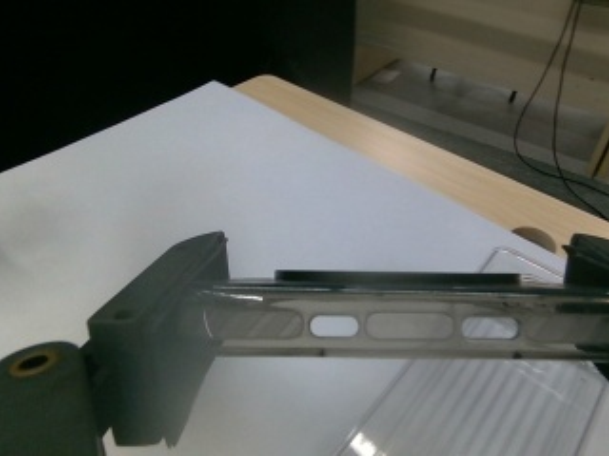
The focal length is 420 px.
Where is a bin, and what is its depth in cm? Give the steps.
Pixel: (488, 403)
Opposite edges: (370, 407), (596, 407)
Size in the image = 596 - 370 = 226 px
Real size ≈ 16.2 cm
Depth = focal length · real size / size in the image = 420 · 16.2 / 226 = 30.1 cm
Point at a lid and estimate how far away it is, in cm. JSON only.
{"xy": [402, 323], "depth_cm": 7.4}
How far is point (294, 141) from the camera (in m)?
0.544
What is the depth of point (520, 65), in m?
1.420
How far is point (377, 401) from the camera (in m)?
0.301
